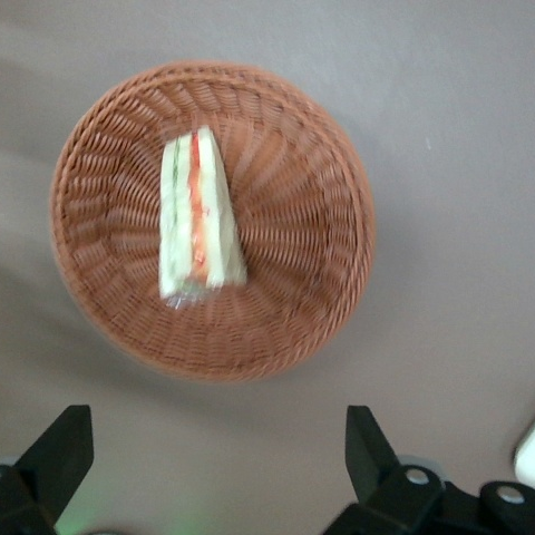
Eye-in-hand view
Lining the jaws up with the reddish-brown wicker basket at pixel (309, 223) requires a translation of 66 mm to the right and 57 mm up.
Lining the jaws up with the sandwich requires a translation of 32 mm to the left and 66 mm up.
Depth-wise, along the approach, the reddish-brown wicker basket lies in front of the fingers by 266 mm.
